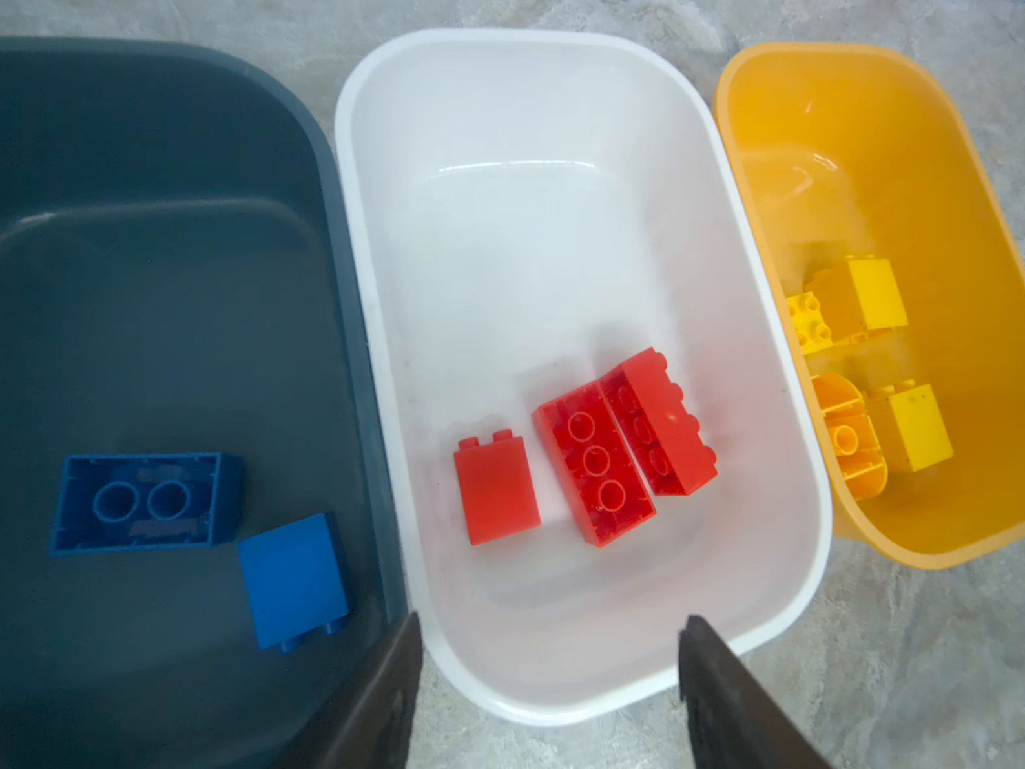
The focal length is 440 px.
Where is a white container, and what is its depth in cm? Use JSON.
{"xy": [553, 240], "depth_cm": 23.8}
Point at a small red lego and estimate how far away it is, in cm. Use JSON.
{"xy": [660, 428], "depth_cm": 19.9}
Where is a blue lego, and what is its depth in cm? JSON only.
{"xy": [135, 501], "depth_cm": 15.8}
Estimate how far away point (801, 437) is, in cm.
17.8
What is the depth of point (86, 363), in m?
0.177
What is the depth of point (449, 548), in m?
0.193
